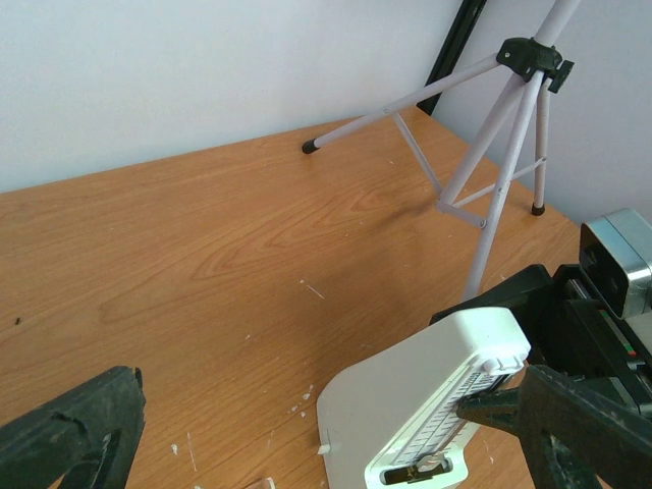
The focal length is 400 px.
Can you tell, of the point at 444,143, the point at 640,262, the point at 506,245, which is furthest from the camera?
the point at 444,143

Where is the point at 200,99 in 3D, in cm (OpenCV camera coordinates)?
(-16.0, -19.1, 51.7)

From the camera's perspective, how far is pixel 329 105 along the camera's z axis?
685 mm

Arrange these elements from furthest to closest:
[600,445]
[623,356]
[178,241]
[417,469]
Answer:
[178,241]
[417,469]
[623,356]
[600,445]

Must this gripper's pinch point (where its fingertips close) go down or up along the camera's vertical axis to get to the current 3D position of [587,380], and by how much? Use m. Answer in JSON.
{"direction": "down", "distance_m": 0.038}

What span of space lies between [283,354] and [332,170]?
1.035ft

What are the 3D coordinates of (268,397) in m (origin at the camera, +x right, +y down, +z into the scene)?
(-0.048, 0.135, 0.352)

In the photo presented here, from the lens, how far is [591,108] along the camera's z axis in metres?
0.642

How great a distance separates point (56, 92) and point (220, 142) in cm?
22.0

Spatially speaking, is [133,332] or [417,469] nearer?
[417,469]

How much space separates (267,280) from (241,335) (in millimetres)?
73

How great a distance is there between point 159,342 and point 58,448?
0.316m

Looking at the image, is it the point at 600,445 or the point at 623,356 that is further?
the point at 623,356

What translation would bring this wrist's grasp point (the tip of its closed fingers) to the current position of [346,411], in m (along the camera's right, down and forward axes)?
(0.017, 0.089, 0.202)

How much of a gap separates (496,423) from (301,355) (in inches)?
8.04

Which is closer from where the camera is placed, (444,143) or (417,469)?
(417,469)

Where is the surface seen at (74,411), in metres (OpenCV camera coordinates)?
(-0.045, 0.030, 0.071)

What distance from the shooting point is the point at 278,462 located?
319 mm

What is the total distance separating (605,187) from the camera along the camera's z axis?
0.658m

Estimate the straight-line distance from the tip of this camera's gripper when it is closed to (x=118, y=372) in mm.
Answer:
47

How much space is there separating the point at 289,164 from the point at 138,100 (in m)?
0.216

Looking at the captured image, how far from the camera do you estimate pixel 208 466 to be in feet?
1.000

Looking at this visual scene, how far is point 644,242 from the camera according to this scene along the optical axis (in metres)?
0.183

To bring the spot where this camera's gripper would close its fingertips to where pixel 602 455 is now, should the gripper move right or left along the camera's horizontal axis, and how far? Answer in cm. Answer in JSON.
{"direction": "right", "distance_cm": 4.5}

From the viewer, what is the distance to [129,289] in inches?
15.33

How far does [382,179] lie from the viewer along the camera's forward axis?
62.1 centimetres

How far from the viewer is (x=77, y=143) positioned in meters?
0.454
